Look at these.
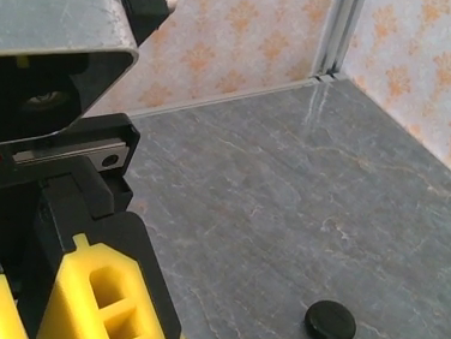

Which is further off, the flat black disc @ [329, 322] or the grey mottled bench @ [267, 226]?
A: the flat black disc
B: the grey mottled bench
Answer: B: the grey mottled bench
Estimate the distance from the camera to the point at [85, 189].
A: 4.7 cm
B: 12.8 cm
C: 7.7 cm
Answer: B: 12.8 cm
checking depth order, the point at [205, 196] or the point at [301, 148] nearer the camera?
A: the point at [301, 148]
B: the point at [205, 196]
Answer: B: the point at [205, 196]
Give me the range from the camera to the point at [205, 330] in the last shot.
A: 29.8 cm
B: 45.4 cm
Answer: B: 45.4 cm
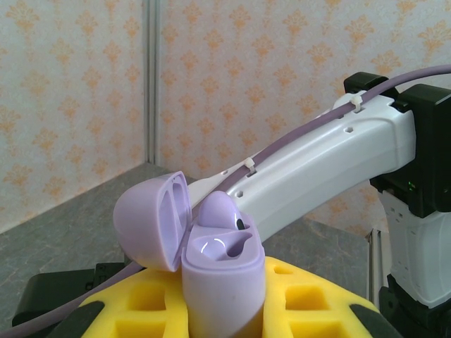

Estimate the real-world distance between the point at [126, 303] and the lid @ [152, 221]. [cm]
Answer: 2.0 cm.
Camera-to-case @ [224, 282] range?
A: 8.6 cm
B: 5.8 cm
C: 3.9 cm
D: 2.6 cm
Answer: B: 5.8 cm
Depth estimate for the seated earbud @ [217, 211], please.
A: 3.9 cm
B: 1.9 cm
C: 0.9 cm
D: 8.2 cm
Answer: D: 8.2 cm
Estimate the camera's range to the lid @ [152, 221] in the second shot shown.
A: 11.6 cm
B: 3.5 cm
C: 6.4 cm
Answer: C: 6.4 cm
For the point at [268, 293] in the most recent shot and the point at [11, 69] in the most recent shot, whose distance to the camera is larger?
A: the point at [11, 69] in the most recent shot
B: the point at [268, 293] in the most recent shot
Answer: A: the point at [11, 69] in the most recent shot
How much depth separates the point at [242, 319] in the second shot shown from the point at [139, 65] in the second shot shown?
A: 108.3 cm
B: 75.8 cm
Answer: B: 75.8 cm
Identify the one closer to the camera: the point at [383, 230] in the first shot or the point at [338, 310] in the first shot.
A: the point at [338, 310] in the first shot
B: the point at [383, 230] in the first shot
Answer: A: the point at [338, 310] in the first shot
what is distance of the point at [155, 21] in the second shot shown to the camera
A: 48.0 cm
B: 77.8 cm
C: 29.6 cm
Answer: B: 77.8 cm
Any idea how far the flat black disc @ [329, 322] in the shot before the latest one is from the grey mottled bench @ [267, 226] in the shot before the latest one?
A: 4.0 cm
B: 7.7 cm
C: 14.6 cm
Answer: C: 14.6 cm
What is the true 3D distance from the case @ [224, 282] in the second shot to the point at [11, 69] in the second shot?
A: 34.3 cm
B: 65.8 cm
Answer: B: 65.8 cm
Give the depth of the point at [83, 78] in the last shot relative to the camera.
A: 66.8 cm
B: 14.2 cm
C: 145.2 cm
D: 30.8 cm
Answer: A: 66.8 cm
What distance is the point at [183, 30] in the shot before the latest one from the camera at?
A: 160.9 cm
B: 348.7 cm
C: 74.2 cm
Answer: C: 74.2 cm
